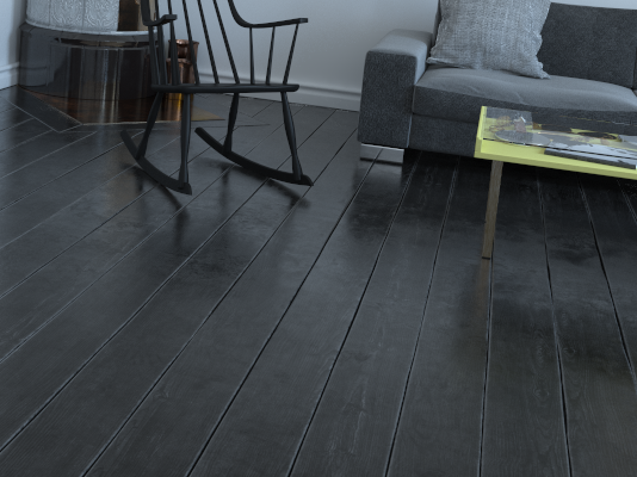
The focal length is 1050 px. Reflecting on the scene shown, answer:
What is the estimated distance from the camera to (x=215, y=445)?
83.6 inches

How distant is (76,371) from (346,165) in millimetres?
2282

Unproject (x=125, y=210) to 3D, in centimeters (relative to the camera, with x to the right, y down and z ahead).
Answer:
(-64, -9, 351)

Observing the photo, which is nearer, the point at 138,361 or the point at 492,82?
the point at 138,361

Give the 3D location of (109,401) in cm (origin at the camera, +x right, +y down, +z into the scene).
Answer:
(-44, 33, 224)

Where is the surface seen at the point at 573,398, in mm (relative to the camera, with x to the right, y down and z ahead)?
(573, 353, 2517)

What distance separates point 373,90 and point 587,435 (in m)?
2.39

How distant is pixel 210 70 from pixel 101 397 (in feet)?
12.3

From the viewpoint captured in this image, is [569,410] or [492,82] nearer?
[569,410]

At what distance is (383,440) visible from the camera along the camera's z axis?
7.30ft

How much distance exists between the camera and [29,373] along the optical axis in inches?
91.0

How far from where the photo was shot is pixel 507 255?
3.49m

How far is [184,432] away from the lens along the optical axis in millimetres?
2156

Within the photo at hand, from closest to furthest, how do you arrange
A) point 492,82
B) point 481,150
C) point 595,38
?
point 481,150 → point 492,82 → point 595,38

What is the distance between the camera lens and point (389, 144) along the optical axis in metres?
4.54

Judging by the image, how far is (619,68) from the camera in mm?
4975

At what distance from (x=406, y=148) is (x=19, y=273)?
2.41m

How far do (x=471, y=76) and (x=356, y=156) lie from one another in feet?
2.01

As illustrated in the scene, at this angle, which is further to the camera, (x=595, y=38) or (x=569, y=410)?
(x=595, y=38)

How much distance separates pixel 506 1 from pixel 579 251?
5.29 ft

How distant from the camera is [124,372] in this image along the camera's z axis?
237cm

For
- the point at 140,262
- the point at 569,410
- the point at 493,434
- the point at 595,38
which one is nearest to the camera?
the point at 493,434

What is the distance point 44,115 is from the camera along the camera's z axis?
4790 millimetres
